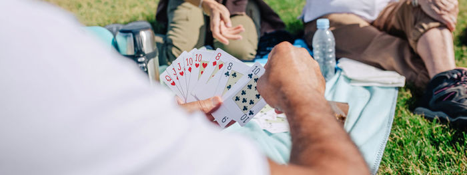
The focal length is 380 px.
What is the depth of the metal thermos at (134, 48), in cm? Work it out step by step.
Opposite edges: (144, 21), (157, 82)
True size parallel to the image plane ≈ 36.7 cm
Size in pixels = √((157 − 144)² + (82 − 21)²) = 62 px
Distance = focal length × true size / size in pixels = 380 × 36.7 / 62 = 224.9 cm
